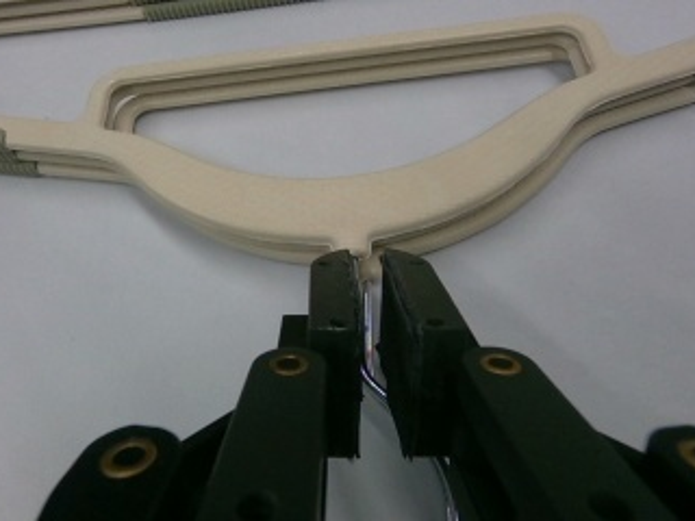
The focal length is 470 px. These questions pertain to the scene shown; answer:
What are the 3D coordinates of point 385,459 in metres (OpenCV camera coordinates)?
(0.008, 0.043, 0.102)

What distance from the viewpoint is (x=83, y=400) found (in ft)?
0.37

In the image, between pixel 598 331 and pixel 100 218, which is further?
pixel 100 218

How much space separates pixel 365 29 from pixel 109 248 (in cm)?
11.2

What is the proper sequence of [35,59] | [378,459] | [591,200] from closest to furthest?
[378,459] → [591,200] → [35,59]

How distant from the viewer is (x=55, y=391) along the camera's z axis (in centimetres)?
11.4

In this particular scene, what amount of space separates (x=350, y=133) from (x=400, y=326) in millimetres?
82

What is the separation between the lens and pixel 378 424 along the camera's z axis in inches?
3.64

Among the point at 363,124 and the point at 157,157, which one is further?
the point at 363,124

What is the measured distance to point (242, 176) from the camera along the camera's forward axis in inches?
4.34

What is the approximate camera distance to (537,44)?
5.83 inches

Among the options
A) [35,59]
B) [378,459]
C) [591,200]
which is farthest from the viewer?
[35,59]

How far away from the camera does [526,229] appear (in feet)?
0.41

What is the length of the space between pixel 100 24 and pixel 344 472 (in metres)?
0.18

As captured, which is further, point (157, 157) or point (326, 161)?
point (326, 161)

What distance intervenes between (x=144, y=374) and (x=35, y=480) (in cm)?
3.2

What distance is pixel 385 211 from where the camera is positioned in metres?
0.10

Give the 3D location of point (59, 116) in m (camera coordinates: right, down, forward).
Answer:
(-0.099, -0.050, 0.157)

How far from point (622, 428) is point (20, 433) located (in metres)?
0.14

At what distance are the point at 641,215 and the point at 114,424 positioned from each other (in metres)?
0.14

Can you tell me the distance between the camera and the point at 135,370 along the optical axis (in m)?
0.12

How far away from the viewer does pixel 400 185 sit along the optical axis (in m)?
0.10

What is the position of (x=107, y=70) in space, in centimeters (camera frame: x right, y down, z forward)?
(-8.7, -6.9, 16.6)
